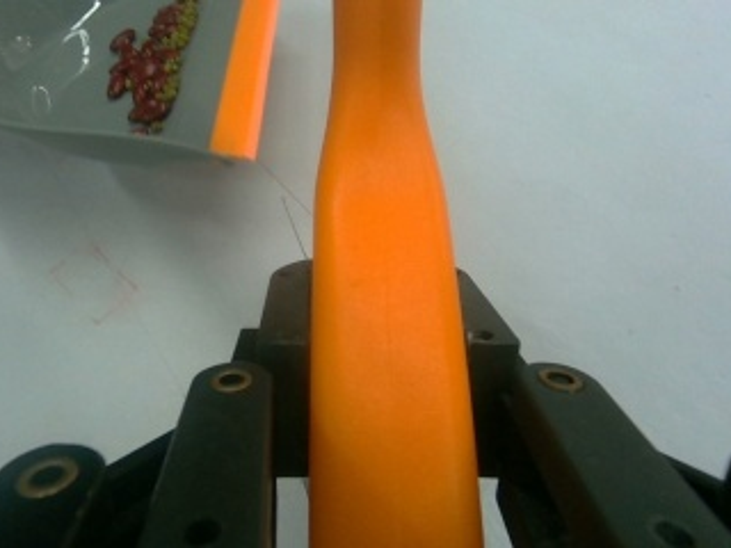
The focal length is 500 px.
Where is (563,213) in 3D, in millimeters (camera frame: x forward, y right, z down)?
(234, 89, -28)

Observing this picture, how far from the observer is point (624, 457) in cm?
5.8

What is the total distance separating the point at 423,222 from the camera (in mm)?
84

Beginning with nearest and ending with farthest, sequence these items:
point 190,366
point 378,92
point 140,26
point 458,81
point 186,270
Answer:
1. point 378,92
2. point 190,366
3. point 186,270
4. point 140,26
5. point 458,81

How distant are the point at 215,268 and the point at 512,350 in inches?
6.70

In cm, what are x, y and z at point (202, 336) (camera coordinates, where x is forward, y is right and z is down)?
(20.4, -6.9, 2.7)

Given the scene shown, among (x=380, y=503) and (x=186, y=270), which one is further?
(x=186, y=270)

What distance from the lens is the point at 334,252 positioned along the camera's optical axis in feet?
0.266

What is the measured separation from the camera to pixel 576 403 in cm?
6.9

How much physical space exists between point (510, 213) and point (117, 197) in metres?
0.196

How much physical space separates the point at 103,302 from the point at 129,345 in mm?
28

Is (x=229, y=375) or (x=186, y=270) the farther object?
(x=186, y=270)

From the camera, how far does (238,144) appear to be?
17.4cm

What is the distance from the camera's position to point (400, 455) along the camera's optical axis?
0.068 metres

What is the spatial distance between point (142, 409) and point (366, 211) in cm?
15.1

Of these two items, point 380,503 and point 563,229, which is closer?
point 380,503

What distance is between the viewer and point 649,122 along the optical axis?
0.263 m

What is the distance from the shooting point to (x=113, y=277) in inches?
8.72

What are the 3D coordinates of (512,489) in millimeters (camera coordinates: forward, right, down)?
(75, 22, 32)

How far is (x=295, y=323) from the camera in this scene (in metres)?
0.083

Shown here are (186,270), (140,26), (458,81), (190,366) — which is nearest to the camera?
(190,366)

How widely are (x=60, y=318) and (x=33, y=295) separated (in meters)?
0.022
